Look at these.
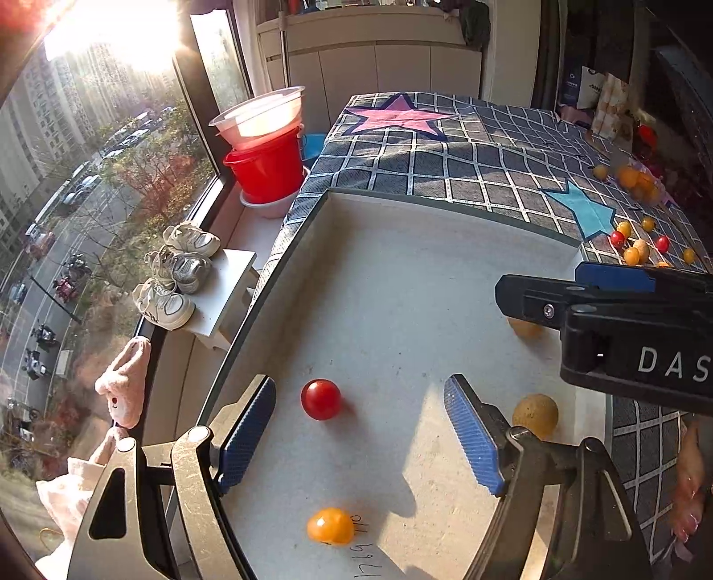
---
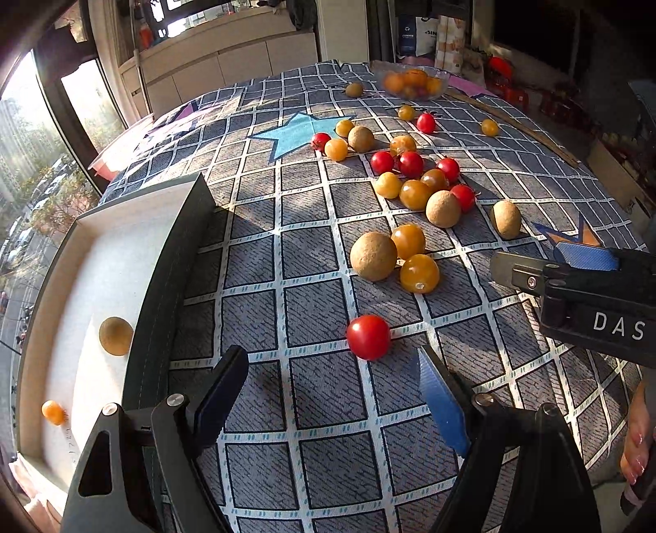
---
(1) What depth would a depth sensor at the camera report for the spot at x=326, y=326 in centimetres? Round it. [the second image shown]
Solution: ~13 centimeters
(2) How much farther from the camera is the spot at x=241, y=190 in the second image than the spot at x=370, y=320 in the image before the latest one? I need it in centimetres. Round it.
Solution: 3 centimeters
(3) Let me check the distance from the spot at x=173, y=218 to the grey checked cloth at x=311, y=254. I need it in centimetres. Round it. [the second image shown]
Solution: ~14 centimeters
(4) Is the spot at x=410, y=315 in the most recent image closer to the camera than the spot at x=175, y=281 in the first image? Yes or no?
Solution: yes
